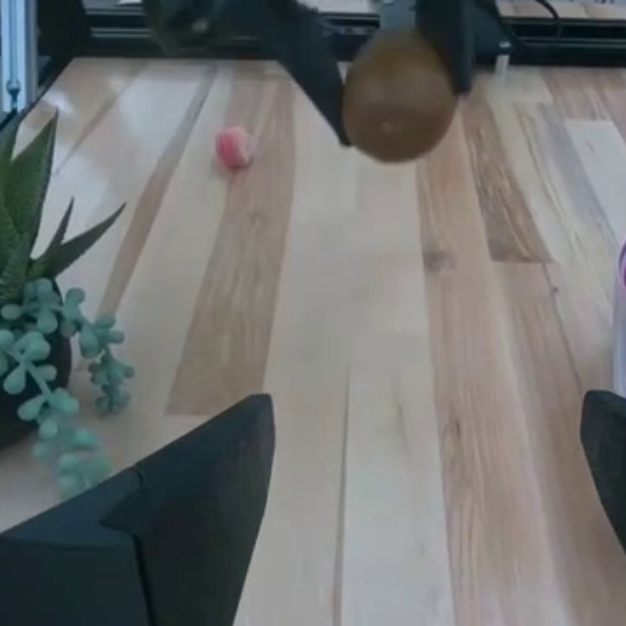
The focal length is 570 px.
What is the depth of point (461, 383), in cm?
29.3
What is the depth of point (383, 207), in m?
0.393
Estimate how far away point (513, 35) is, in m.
0.560
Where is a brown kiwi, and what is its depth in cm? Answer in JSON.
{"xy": [399, 94], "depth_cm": 22.5}
